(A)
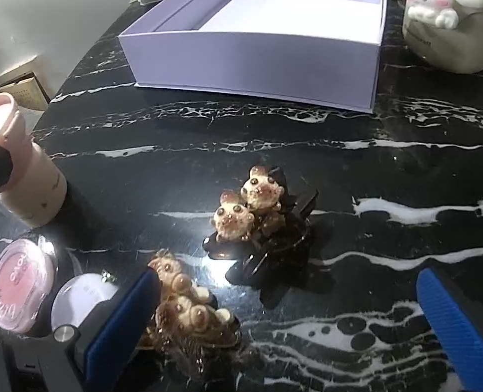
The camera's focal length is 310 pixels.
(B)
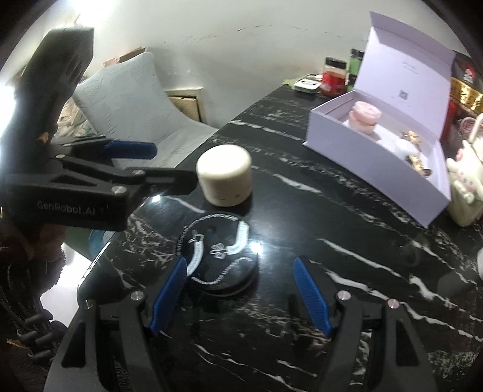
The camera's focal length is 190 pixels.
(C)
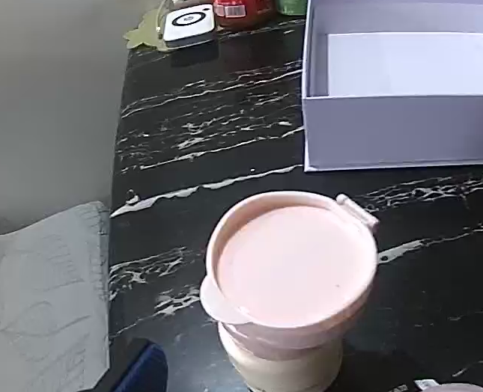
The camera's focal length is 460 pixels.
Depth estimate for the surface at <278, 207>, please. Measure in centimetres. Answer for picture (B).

The camera is 19.5 cm from the surface at <278, 207>.

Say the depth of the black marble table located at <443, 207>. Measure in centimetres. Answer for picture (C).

Maybe 27.5 cm.

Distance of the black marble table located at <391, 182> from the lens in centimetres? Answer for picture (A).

It's about 17.5 cm away.

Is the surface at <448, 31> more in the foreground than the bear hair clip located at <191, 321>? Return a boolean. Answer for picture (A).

false

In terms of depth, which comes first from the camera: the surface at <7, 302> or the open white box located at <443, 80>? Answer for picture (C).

The open white box located at <443, 80> is the nearer one.

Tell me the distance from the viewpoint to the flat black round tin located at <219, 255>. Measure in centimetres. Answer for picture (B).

It's roughly 13.4 cm from the lens.

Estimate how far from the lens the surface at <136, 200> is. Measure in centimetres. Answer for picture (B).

The depth is 8.5 cm.

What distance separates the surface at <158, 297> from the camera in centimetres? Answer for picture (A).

Approximately 11.2 cm.

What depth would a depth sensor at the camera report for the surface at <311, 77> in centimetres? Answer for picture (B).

42.8 cm from the camera.

